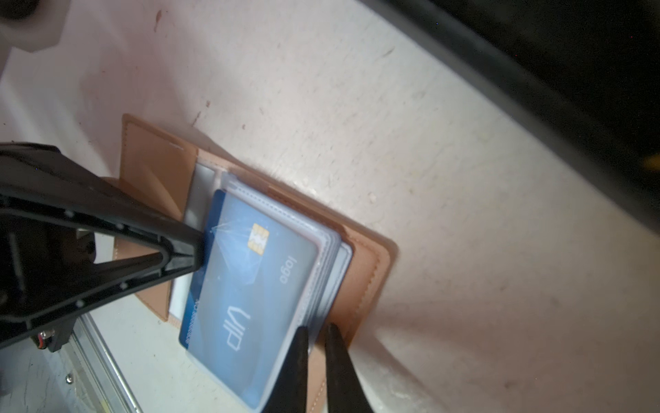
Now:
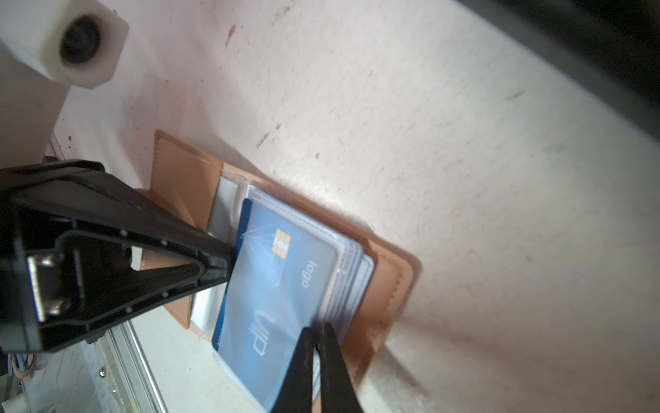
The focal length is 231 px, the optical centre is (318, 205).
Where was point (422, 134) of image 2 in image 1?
[324, 95]
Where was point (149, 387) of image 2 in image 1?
[118, 384]
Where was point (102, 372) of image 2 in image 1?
[69, 378]
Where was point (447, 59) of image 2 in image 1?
[336, 26]
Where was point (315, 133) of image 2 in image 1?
[239, 106]
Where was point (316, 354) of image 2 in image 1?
moved
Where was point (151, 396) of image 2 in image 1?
[121, 393]
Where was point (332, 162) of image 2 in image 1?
[256, 131]
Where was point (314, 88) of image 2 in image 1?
[234, 64]
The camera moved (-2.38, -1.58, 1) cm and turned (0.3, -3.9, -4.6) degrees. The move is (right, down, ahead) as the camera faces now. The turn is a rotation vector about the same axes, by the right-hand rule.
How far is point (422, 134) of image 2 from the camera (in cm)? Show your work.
Match in image 1: (324, 95)
Lens distortion: small
Corrected for the turn = (324, 95) rotated by (-0.3, 3.9, 4.6) degrees = (349, 97)
Disparity in x = 349 - 422 = -73 px
Pixels from centre = 349 - 318 = 31 px
Depth = (focal length * move right - pixels from centre * move ahead) / disparity = (231 * (-2.38) - 31 * 1) / (-73) = (-549.78 - 31) / (-73) = -580.78 / (-73) = 8.0 cm
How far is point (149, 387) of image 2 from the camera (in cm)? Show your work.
Match in image 1: (118, 384)
Lens distortion: small, but non-square pixels can throw off triangulation
Estimated depth ≈ 20.1 cm
